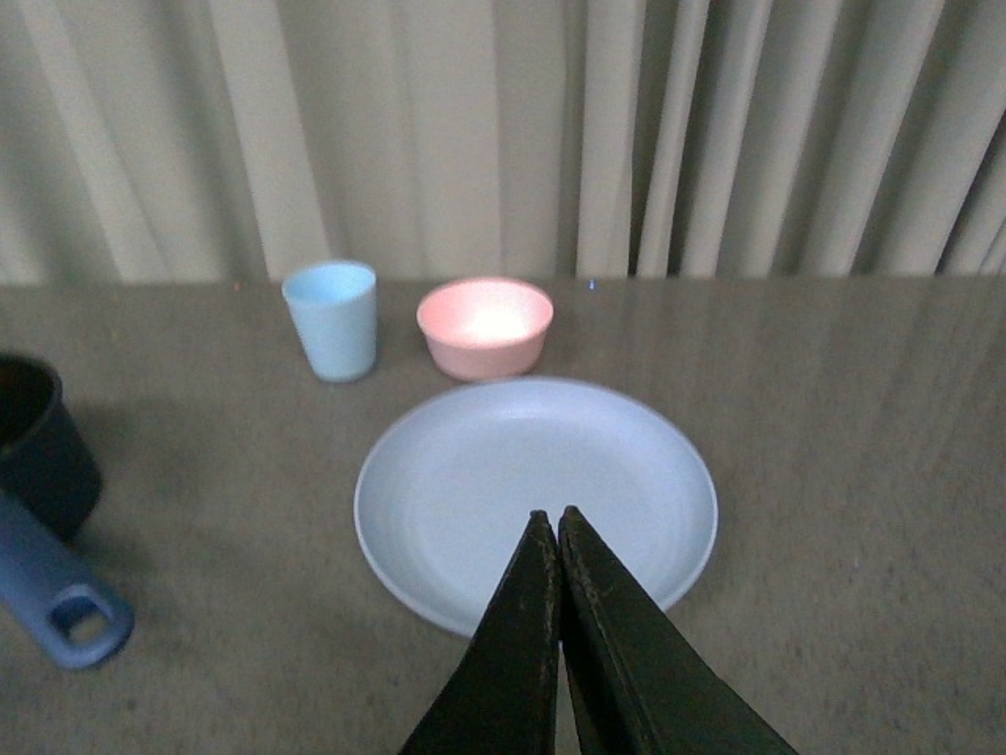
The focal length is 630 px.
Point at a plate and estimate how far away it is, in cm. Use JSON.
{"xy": [483, 455], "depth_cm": 44.7}
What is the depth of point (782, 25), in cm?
56.9
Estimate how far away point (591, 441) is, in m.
0.457
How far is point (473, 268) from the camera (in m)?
0.700
